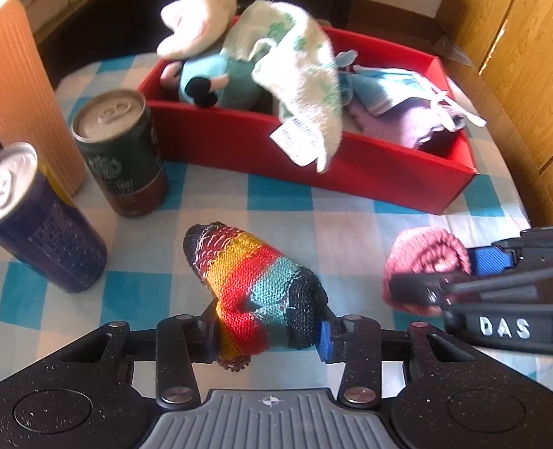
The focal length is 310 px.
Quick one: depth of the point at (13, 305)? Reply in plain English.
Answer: I'd say 18.1 centimeters.
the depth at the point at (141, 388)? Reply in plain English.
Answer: Looks like 17.2 centimeters.
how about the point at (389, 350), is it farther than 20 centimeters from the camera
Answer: nope
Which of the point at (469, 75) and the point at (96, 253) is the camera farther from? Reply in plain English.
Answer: The point at (469, 75) is more distant.
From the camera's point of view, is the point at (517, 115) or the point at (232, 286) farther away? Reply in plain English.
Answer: The farther one is the point at (517, 115).
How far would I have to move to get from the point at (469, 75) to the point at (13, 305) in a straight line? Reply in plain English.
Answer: About 118.8 centimeters, straight-line.
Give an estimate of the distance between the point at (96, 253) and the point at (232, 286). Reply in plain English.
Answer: Best guess: 13.4 centimeters.
